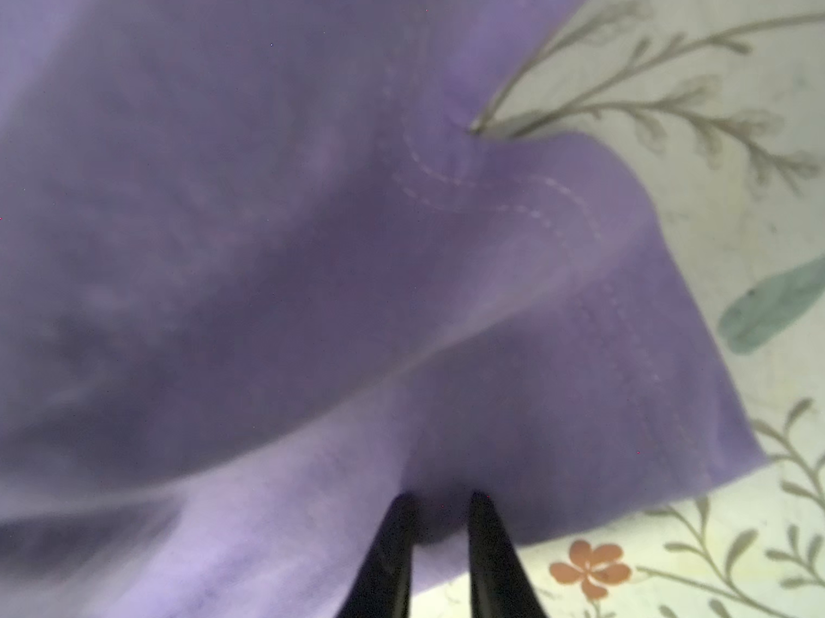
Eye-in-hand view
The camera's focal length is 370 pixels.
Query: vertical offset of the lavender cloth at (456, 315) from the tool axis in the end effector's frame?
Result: up 0.049 m
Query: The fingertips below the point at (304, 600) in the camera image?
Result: no
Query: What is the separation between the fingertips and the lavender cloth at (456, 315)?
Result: 0.050 m
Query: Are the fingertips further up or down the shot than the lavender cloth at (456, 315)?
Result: down
